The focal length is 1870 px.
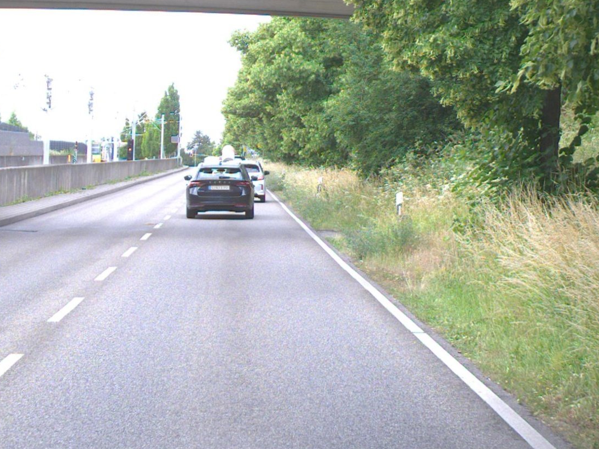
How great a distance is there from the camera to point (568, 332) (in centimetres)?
1440

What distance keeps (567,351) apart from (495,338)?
2.21m

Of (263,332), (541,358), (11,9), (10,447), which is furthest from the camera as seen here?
(11,9)

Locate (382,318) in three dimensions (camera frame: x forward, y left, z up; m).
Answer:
(18.87, -0.84, -0.93)

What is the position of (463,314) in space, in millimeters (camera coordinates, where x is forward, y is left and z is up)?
(19065, -1662, -902)

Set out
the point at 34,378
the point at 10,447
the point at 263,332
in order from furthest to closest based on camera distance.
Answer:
the point at 263,332 → the point at 34,378 → the point at 10,447

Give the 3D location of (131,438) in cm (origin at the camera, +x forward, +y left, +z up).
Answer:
(1047, 94, -119)

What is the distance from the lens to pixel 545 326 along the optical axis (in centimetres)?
1613

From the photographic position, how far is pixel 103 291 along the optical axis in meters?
22.1

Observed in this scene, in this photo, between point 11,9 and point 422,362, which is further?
point 11,9

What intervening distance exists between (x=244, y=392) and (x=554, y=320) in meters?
3.29

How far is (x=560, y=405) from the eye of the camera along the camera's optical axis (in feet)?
39.6

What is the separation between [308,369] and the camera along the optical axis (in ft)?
46.0

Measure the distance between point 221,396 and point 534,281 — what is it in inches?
221

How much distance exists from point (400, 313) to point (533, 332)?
331 cm

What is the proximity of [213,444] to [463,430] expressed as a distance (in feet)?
5.21

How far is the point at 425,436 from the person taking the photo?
10683mm

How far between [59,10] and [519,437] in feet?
107

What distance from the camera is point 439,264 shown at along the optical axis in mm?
26069

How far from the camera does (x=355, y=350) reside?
1553 centimetres

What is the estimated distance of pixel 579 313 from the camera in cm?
1438

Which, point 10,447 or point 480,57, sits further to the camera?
point 480,57

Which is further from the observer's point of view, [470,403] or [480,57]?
[480,57]
